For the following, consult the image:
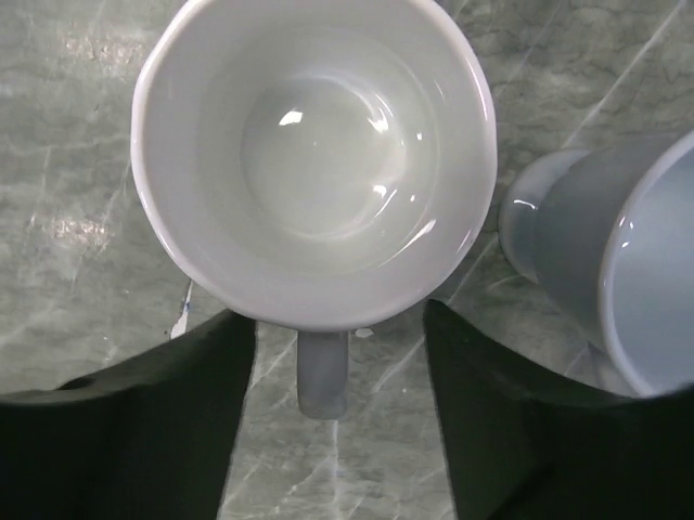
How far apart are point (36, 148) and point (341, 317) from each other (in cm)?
16.0

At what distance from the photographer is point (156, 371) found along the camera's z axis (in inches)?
3.33

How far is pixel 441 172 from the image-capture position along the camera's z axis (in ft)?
0.373

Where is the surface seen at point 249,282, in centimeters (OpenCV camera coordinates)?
(-2.8, 0.6, 11.2)

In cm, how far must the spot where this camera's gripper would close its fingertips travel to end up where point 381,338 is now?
6.5

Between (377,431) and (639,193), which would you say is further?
(377,431)

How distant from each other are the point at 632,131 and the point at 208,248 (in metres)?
0.192

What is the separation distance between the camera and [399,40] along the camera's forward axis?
10.3 cm

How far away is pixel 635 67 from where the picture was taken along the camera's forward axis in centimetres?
18.6

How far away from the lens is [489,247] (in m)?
0.201

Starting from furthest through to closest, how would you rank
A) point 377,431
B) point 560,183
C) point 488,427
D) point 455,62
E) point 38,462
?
point 377,431 > point 560,183 > point 455,62 > point 488,427 > point 38,462

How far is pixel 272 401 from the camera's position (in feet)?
0.699

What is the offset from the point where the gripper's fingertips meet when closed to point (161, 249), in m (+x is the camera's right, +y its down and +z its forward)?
(-0.082, -0.022, 0.043)

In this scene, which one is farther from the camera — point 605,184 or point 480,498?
point 605,184

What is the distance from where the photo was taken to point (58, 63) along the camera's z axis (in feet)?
0.563

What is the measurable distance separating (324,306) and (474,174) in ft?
0.166

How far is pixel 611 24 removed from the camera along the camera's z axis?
0.594 feet

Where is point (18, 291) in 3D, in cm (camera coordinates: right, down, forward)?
(-15.3, 1.6, 19.2)

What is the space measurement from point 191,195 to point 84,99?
0.108 m

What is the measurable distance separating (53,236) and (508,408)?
201mm

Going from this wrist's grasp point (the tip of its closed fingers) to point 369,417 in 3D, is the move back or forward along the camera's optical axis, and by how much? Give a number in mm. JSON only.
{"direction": "forward", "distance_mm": 69}

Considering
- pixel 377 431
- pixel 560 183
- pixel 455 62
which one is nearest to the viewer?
pixel 455 62

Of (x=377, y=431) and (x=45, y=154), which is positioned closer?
(x=45, y=154)

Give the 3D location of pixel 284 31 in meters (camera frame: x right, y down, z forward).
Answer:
(-0.018, -0.056, 0.105)

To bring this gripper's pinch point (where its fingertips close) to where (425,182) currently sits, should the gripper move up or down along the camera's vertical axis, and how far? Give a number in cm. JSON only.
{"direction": "up", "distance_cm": 4.0}

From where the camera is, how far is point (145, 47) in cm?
17.2

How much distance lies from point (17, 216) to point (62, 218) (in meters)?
0.019
